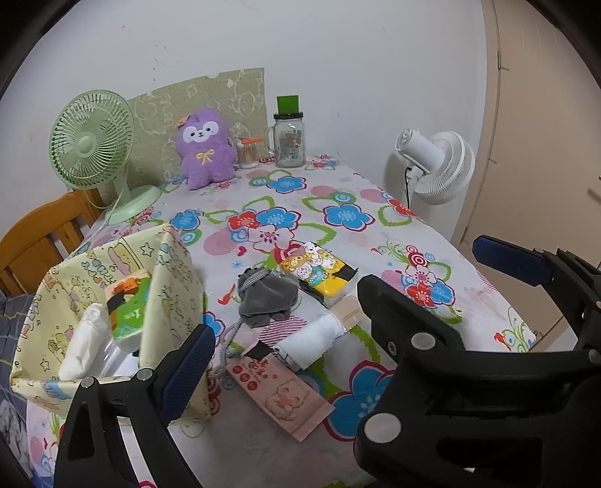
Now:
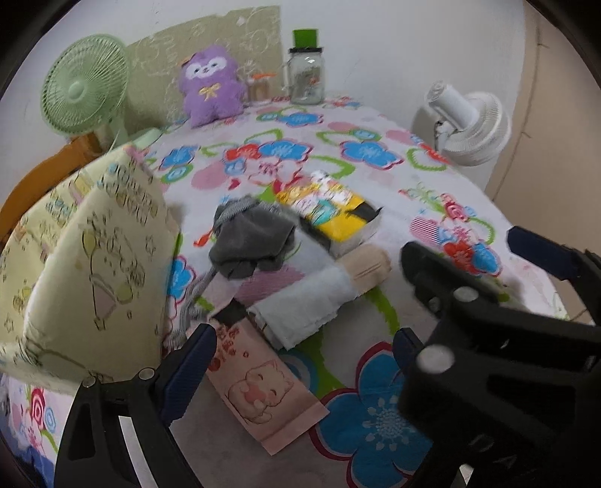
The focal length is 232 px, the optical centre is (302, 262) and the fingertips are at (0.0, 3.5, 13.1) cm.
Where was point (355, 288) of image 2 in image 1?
[343, 327]
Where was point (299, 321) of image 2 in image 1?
[309, 351]
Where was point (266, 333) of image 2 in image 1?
[288, 361]
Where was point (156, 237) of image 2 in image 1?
[195, 298]
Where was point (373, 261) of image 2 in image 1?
[353, 308]
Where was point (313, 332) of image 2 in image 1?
[318, 358]
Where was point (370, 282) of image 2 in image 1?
[353, 322]
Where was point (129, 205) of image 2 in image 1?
[179, 276]
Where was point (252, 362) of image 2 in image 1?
[280, 381]
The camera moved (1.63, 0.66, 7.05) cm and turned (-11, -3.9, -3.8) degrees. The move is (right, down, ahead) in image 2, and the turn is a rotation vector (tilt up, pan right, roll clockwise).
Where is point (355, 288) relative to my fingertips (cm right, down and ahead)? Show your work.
Same point in image 1: (343, 327)
Lens distortion: small
Without the rotation = (343, 327) rotated by (11, 3.9, 3.8) degrees = (355, 284)
Parallax in y = 284 − 288 = -4 px, too small to triangulate
Depth ≈ 13.8 cm
Right of the camera = (x − centre x) × depth / focal length = (355 − 302) × 13.8 / 232 = 3.2 cm
Down from the camera = (y − centre y) × depth / focal length = (288 − 262) × 13.8 / 232 = 1.5 cm
From the fingertips = (right, down, depth) − fingertips = (3.2, 1.5, 13.8) − (0.0, 3.5, 13.1) = (3.2, -2.0, 0.7) cm
Between the fingers? maybe
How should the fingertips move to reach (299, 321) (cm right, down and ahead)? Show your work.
Same point in image 1: (309, 351)
Lens distortion: small
Without the rotation = (309, 351) rotated by (11, 3.9, 3.8) degrees = (320, 304)
Parallax in x = 320 − 299 = 21 px
Pixels from centre = 320 − 302 = 18 px
Depth = (focal length × move right − pixels from centre × move ahead) / parallax = (232 × 1.63 − 18 × 7.05) / 21 = (378.16 − 126.9) / 21 = 251.26 / 21 = 12.0 cm
Right of the camera = (x − centre x) × depth / focal length = (299 − 302) × 12.0 / 232 = -0.2 cm
Down from the camera = (y − centre y) × depth / focal length = (321 − 262) × 12.0 / 232 = 3.1 cm
From the fingertips = (right, down, depth) − fingertips = (-0.2, 3.1, 12.0) − (0.0, 3.5, 13.1) = (-0.2, -0.4, -1.1) cm
Between the fingers? yes
